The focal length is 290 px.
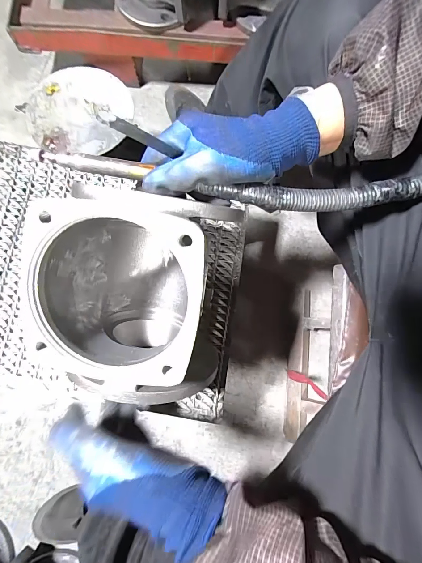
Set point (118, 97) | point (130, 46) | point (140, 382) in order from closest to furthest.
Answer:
point (140, 382), point (118, 97), point (130, 46)

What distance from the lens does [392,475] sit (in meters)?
0.266

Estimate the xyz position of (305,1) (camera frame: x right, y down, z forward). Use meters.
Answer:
(0.091, -0.269, 0.283)

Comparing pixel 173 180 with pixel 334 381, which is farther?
pixel 334 381

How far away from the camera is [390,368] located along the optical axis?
30.2 centimetres

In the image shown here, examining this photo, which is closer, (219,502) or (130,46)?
(219,502)

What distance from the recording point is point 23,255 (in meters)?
0.472

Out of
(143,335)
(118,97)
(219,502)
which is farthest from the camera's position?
(118,97)

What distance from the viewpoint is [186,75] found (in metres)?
0.774

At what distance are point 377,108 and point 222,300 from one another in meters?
0.309

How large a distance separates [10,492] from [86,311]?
0.532m

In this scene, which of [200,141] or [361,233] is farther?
[361,233]

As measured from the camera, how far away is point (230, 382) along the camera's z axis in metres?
0.629

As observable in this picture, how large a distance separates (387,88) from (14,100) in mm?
852

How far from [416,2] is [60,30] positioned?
2.205ft

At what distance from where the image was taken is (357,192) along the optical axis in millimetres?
273

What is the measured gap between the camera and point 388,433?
284mm

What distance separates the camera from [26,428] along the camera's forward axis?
0.604 meters

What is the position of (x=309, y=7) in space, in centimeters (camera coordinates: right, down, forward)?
(9.5, -26.4, 28.4)

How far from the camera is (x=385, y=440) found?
282 mm

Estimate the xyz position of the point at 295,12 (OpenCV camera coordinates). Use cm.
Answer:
(8.3, -26.4, 28.9)

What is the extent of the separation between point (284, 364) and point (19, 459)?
22.63 inches
